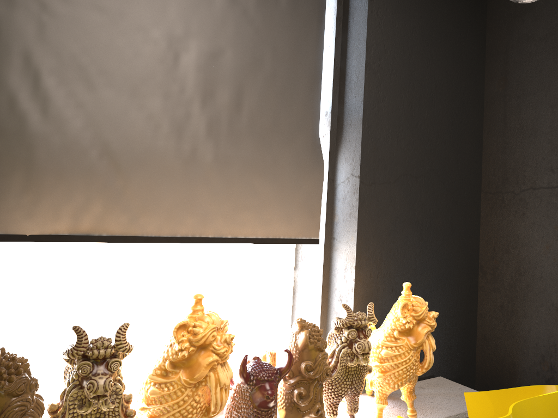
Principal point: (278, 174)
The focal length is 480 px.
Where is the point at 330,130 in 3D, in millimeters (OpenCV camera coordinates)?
(301, -256, 2816)

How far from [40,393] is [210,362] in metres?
1.14

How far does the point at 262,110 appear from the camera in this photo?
2.57 meters

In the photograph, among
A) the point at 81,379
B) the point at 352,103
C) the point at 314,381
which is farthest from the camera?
the point at 352,103

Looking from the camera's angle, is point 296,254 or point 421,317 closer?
point 421,317

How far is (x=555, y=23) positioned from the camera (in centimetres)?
293

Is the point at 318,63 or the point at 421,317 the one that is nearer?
the point at 421,317

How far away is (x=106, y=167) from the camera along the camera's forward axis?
2.10 meters

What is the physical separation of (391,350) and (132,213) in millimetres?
1317

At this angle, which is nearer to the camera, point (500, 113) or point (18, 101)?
point (18, 101)

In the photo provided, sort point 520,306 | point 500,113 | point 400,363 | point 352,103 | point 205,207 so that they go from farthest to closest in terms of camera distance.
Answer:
1. point 500,113
2. point 520,306
3. point 352,103
4. point 205,207
5. point 400,363

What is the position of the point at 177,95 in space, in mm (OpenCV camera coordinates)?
(-486, -377, 2306)

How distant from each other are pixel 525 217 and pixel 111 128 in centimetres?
247

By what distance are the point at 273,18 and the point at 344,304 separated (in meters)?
1.54

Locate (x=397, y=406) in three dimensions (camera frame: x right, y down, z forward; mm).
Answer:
(599, 1175, 2437)

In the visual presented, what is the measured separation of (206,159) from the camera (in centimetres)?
237

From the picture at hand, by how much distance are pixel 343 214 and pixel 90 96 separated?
1460 mm

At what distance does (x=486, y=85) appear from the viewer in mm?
3284

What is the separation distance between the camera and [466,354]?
3.12 metres

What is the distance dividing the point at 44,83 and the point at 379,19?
1798mm

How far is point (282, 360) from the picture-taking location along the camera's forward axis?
9.62ft

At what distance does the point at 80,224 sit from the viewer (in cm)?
205

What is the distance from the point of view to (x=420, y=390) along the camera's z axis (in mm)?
2674
